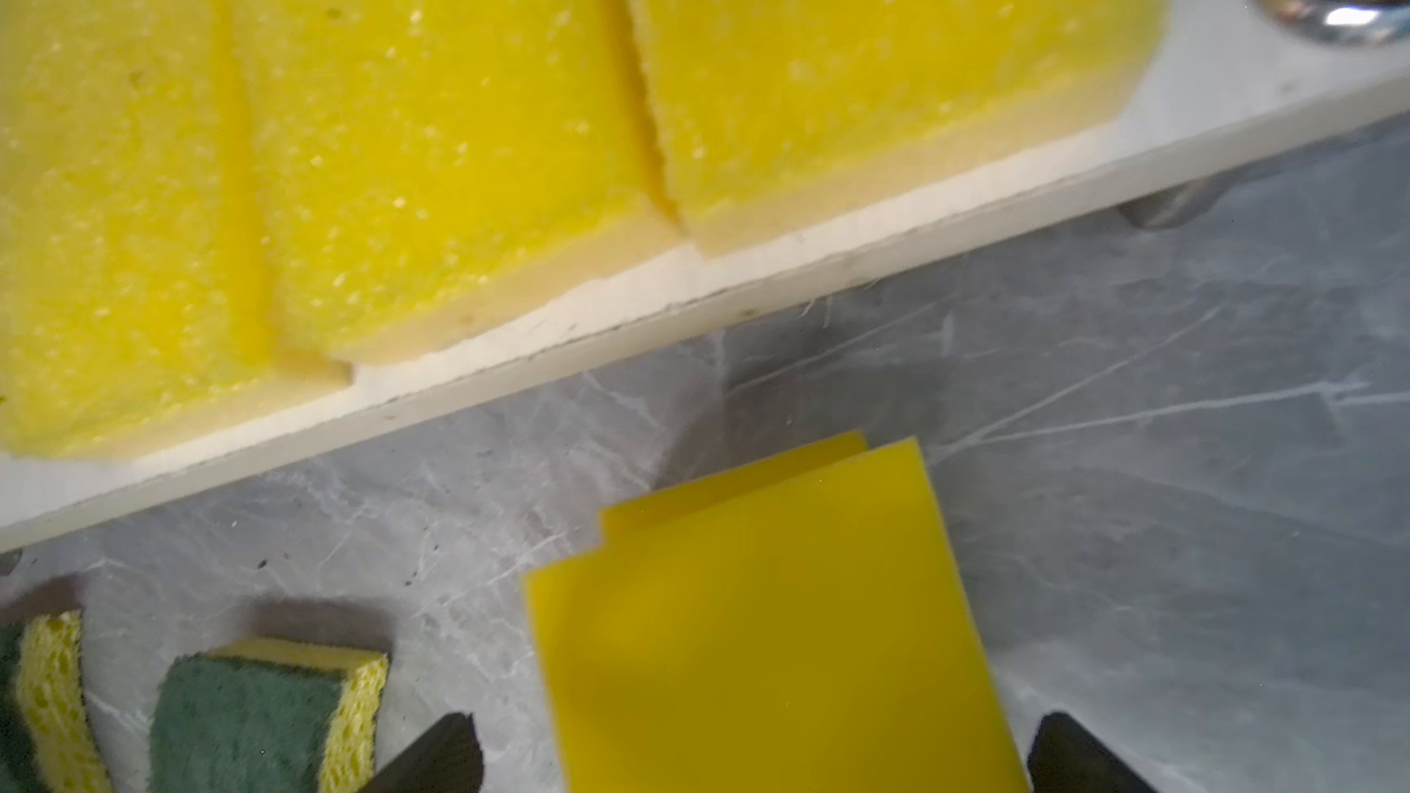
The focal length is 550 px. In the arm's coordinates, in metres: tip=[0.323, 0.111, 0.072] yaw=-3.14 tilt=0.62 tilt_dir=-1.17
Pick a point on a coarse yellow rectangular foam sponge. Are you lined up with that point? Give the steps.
Coarse yellow rectangular foam sponge: at (149, 355)
Going straight down, the gripper lands at: (756, 741)
Error right in the image ≈ -0.113 m
Error up in the image ≈ 0.064 m
Image right, in the arm's axes = (cos(yaw), sin(yaw)) = (cos(-3.14), sin(-3.14)) = (-1.000, -0.002)
Image up, in the arm's axes = (-sin(yaw), cos(yaw)) = (0.002, -1.000)
Move = error right · image right + error up · image up = -0.113 · (-1.000, -0.002) + 0.064 · (0.002, -1.000) = (0.113, -0.064) m
Target = tip + move = (0.323, 0.111) + (0.113, -0.064) = (0.436, 0.047) m
Distance to move = √(0.113² + (-0.064)²) = 0.130 m
Lined up (within 0.02 m)? 0.130 ≥ 0.02, so no
